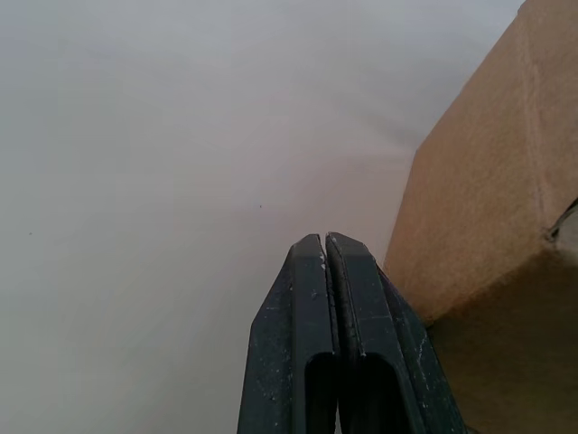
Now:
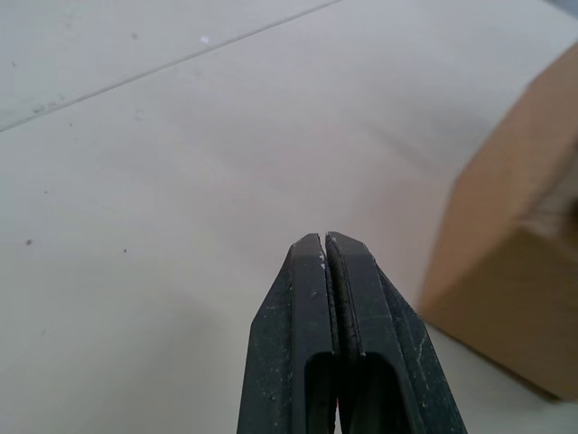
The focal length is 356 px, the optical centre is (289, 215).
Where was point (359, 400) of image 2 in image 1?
on the gripper
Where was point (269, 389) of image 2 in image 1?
on the gripper
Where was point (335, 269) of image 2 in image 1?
on the gripper
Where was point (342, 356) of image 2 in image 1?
on the gripper
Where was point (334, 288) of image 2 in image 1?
on the gripper
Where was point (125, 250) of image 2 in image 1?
out of view
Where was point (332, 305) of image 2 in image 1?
on the gripper
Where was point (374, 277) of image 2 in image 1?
on the gripper
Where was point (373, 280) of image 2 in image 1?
on the gripper
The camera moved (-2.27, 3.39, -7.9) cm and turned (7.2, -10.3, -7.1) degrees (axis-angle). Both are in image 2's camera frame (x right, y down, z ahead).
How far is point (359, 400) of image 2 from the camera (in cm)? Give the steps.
Same point in image 1: it moves with the camera, so can't triangulate
Depth by eye ≈ 6.1 cm
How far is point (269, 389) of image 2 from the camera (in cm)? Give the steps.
Same point in image 1: it moves with the camera, so can't triangulate
Depth by eye ≈ 5.5 cm
